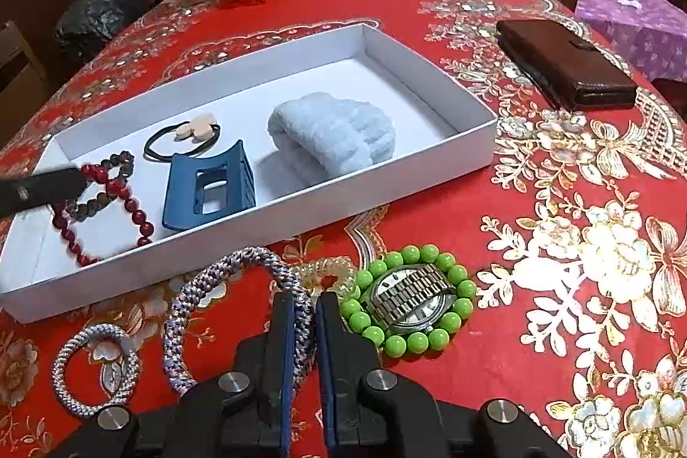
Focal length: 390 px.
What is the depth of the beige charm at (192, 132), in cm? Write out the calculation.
Actual size ≈ 3.5 cm
Edge pixels: (180, 140), (216, 120)
Size in the image = √((216 − 180)² + (140 − 120)²) = 41 px
Depth = focal length × actual size ÷ size in the image = 390 × 3.5 ÷ 41 = 33.3 cm
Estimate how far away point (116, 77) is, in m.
0.522
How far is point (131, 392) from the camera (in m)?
0.166
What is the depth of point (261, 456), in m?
0.066
